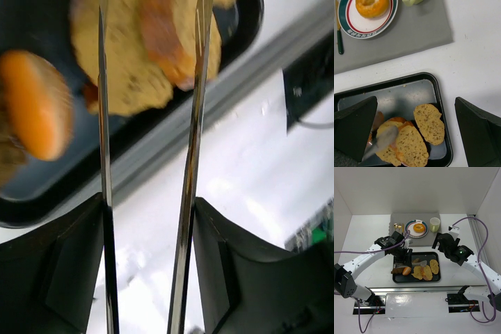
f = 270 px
Input: how far forward must the claw go to be level with the slices at (124, 76)
Report lengths in centimetres.
Output: About 13.2 cm.
Input: How far must the arm move sideways so the gripper is aligned with the slices at (124, 76)? Report lengths in centimetres.
Output: Just about 2.6 cm left.
